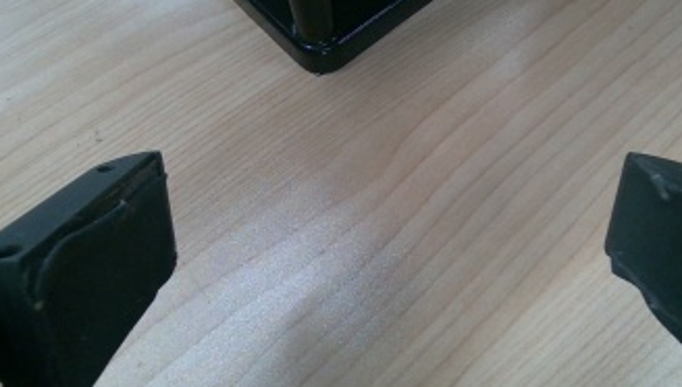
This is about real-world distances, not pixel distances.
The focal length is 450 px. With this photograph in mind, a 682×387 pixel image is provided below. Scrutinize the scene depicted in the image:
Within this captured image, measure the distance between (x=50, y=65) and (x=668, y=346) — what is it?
260 mm

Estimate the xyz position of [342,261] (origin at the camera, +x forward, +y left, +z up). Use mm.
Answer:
(156, -1, -23)

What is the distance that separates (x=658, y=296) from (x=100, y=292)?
0.301 ft

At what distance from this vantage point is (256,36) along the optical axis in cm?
19.6

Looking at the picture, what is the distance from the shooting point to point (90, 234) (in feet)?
0.238

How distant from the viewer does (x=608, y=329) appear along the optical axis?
0.138 m

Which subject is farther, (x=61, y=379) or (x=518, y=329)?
(x=518, y=329)

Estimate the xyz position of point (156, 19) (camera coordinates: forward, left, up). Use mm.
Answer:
(206, 84, 79)

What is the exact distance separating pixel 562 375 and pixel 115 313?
124 millimetres

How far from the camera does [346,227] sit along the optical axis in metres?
0.160

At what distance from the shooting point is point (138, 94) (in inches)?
7.54

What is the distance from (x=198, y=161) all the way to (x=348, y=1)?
8.8 cm

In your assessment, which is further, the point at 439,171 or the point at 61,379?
the point at 439,171

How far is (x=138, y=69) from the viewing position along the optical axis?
0.196 metres

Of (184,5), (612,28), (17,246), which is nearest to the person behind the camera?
(17,246)

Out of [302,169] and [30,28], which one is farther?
[30,28]

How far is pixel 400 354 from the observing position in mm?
143

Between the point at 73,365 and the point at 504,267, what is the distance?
0.402ft

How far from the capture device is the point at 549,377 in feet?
0.444

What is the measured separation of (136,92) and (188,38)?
33 mm

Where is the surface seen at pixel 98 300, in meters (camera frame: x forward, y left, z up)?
(0.074, 0.039, -0.017)

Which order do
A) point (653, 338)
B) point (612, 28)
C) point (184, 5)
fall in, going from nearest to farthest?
point (653, 338) < point (612, 28) < point (184, 5)

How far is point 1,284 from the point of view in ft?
0.203
